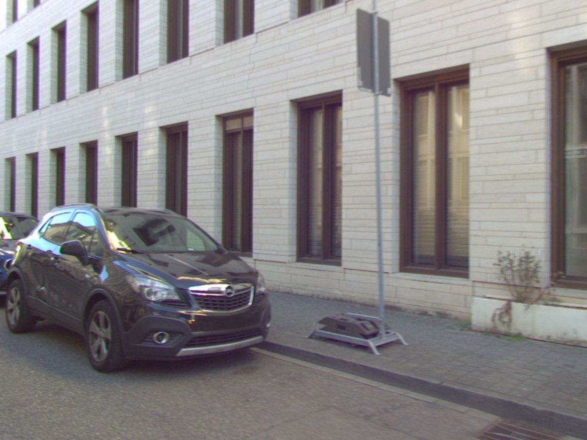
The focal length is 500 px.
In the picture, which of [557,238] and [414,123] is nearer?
[557,238]

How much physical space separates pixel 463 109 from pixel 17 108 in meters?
18.8

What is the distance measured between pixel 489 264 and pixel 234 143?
667cm

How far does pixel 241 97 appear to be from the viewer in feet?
34.4

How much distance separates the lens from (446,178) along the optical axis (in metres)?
7.47

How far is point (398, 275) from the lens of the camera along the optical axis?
25.6 ft

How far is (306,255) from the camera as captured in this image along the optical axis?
9.74 metres

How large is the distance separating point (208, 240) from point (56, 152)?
553 inches

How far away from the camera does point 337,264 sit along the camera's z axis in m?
8.84

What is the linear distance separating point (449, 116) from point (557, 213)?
223 cm

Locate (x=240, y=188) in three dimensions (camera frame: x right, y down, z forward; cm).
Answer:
(-109, -66, 1094)

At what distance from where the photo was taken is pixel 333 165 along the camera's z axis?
9192mm

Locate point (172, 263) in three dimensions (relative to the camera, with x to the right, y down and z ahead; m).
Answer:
(-1.18, 0.42, 5.16)

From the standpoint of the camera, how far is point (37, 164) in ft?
65.7

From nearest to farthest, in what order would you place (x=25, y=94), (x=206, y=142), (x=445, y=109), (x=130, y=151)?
(x=445, y=109) < (x=206, y=142) < (x=130, y=151) < (x=25, y=94)

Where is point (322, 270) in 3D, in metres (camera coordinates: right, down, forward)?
(0.53, 0.86, 8.85)

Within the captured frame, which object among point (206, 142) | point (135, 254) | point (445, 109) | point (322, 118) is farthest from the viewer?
point (206, 142)

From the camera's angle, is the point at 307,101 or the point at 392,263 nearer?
the point at 392,263

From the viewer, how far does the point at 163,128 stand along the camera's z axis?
42.4ft

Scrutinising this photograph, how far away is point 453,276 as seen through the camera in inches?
283

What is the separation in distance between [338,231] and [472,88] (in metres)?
3.40

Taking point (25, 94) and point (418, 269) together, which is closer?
point (418, 269)

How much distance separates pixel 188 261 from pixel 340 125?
4.67 m
